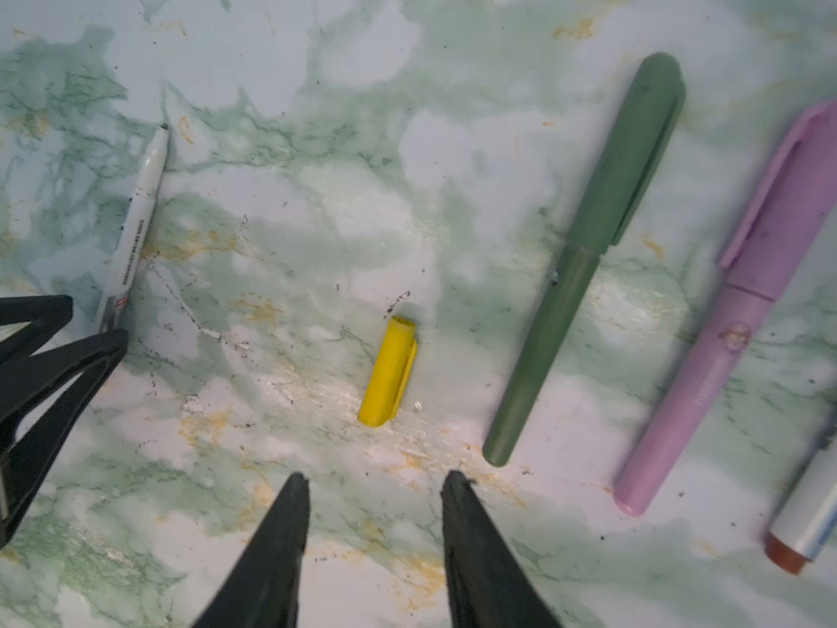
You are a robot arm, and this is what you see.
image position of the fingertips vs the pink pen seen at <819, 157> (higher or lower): Lower.
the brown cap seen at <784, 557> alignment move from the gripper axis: Right: 13.3 cm and down: 4.5 cm.
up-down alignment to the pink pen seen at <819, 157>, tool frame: Up: 6.6 cm.
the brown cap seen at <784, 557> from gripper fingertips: 14.1 cm.
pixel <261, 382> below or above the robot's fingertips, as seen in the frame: Above.
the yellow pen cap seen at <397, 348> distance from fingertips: 5.8 cm.
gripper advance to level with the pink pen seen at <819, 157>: 4.9 cm.
